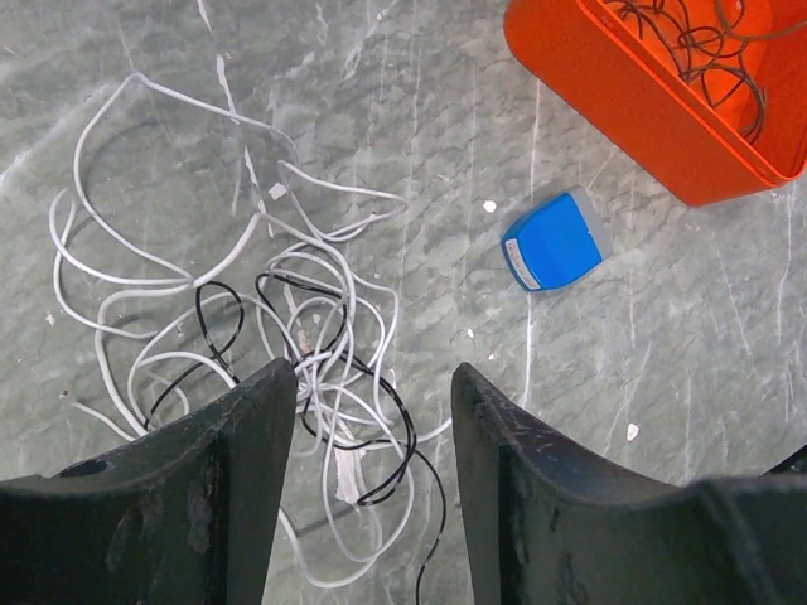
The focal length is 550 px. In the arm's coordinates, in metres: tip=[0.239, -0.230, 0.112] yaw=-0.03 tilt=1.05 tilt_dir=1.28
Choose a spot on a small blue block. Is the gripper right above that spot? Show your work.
Small blue block: at (557, 242)
Spot straight below the gripper: (285, 365)
Offset right in the picture ≈ 0.134 m
Offset up in the picture ≈ 0.064 m
Picture right, in the arm's axes = (cos(yaw), sin(yaw)) = (cos(-0.03), sin(-0.03)) = (1.000, -0.030)
Picture up, in the arm's axes = (-sin(yaw), cos(yaw)) = (0.030, 1.000)
Move = offset right * picture right + offset up * picture up = 0.134 * (1.000, -0.030) + 0.064 * (0.030, 1.000) = (0.136, 0.060) m
Target = tip + move = (0.239, -0.230) + (0.136, 0.060) = (0.375, -0.170) m
Distance to move = sqrt(0.136^2 + 0.060^2) = 0.149 m
Lined up (within 0.02 m)? 0.149 >= 0.02, so no
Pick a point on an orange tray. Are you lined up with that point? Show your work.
Orange tray: at (571, 43)
Spot straight below the gripper: (285, 365)
Offset right in the picture ≈ 0.131 m
Offset up in the picture ≈ 0.164 m
Picture right, in the arm's axes = (cos(yaw), sin(yaw)) = (cos(-0.03), sin(-0.03)) = (1.000, -0.030)
Picture up, in the arm's axes = (-sin(yaw), cos(yaw)) = (0.030, 1.000)
Move = offset right * picture right + offset up * picture up = 0.131 * (1.000, -0.030) + 0.164 * (0.030, 1.000) = (0.136, 0.160) m
Target = tip + move = (0.239, -0.230) + (0.136, 0.160) = (0.375, -0.070) m
Distance to move = sqrt(0.136^2 + 0.160^2) = 0.210 m
Lined up (within 0.02 m)? 0.210 >= 0.02, so no
